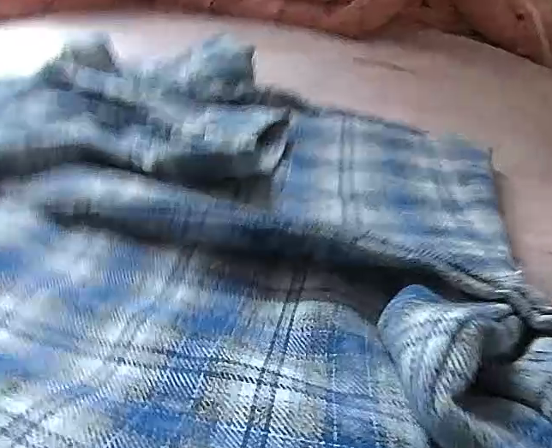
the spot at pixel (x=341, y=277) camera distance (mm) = 185
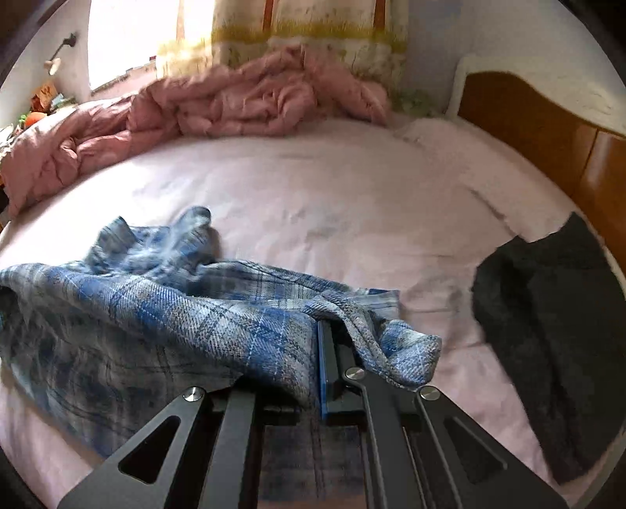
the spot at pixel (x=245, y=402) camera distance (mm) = 67
